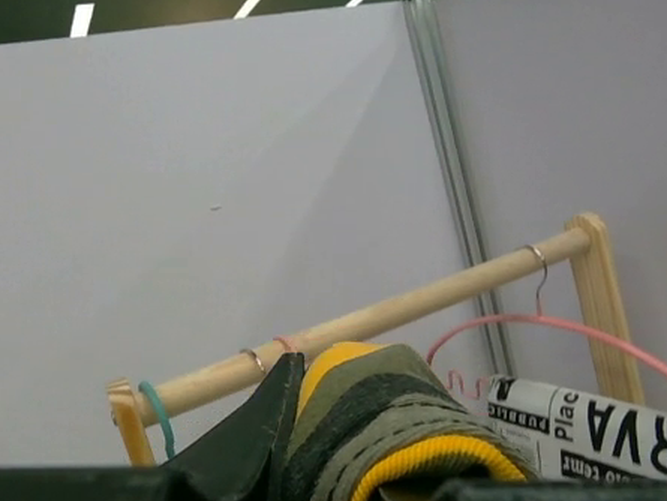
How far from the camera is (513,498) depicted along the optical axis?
0.033 metres

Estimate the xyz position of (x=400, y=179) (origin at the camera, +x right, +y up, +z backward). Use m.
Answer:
(0.101, 0.105, -0.891)

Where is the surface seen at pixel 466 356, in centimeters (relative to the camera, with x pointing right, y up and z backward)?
(21.5, -17.1, -94.1)

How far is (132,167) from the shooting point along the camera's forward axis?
705 mm

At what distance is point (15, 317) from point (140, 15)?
2751 millimetres

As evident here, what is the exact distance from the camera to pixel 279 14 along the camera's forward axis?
808 mm

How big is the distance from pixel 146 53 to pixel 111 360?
1.224 ft

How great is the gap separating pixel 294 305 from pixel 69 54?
0.409 meters

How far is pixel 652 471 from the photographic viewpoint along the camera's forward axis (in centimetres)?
53.6

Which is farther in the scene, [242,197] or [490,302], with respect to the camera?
[490,302]

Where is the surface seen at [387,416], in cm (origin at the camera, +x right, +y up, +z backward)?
(0.9, -2.8, -9.8)

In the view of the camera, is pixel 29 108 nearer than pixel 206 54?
Yes

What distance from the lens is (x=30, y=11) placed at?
107.77 inches

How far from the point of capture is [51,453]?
0.641 meters

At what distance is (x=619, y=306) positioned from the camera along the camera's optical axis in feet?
2.187

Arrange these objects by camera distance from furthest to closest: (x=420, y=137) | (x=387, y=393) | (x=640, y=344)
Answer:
1. (x=420, y=137)
2. (x=640, y=344)
3. (x=387, y=393)

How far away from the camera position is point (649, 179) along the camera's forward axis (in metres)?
0.677

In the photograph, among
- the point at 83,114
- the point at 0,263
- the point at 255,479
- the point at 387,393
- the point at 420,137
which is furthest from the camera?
the point at 420,137

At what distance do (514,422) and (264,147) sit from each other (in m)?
0.465

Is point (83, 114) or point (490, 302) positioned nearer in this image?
point (83, 114)

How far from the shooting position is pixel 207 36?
29.83 inches

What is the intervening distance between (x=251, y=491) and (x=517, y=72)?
0.818 meters

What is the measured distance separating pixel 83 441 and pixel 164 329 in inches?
6.29
